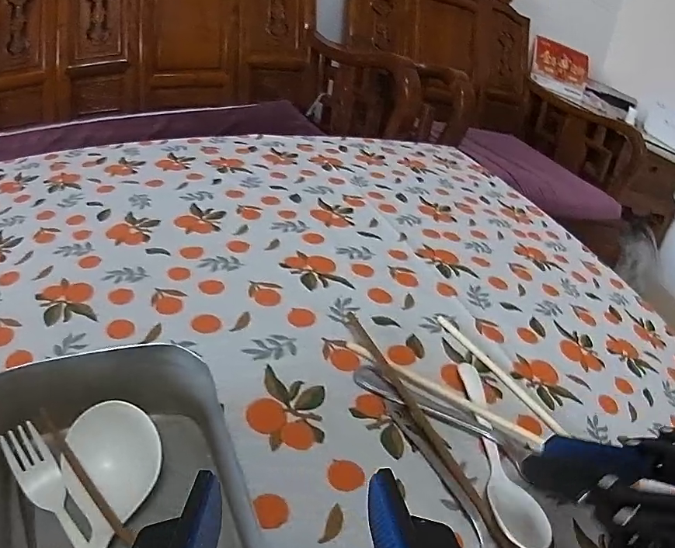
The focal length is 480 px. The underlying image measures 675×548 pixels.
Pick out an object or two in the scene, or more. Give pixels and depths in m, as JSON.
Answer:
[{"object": "fork", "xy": [42, 481], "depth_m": 0.189}, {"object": "tray", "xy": [174, 372], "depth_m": 0.235}]

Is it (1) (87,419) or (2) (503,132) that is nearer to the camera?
(1) (87,419)

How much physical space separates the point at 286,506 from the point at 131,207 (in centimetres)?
36.0

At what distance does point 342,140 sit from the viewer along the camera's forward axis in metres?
0.750

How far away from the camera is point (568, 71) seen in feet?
5.255

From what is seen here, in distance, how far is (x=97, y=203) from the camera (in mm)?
463

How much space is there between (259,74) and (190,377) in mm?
1201

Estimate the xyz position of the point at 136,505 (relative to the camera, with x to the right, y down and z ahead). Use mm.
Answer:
(-95, 107, 192)

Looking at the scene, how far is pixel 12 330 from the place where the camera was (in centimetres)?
29.1

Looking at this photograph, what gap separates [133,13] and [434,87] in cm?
79.6

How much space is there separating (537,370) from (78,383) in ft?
1.081

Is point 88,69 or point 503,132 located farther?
point 503,132

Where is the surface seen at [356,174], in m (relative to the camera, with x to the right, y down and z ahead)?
(0.026, -0.134, 0.630)

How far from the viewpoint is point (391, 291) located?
0.408 m

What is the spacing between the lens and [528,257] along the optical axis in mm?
527

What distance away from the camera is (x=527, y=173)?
3.701 feet

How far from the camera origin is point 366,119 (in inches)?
39.40

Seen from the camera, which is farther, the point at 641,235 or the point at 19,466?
the point at 641,235
